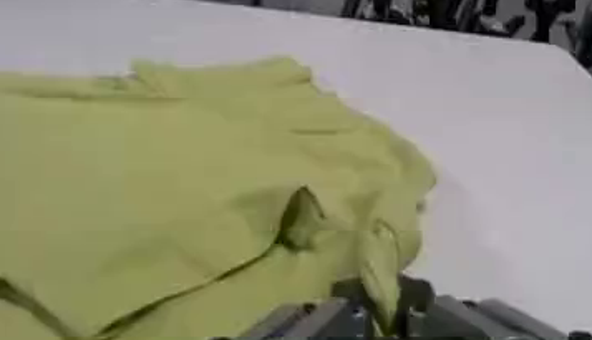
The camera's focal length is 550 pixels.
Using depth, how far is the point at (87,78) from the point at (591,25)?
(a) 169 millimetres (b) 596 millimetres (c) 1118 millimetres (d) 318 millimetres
c
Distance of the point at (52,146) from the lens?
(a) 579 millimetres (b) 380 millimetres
b
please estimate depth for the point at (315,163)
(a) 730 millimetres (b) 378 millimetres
b
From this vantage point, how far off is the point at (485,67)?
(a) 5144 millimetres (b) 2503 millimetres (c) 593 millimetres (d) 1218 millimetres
c
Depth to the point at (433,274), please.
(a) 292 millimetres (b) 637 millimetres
a
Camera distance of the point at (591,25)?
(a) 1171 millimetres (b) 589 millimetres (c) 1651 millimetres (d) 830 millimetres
a
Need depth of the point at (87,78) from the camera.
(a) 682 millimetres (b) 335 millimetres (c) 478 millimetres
c
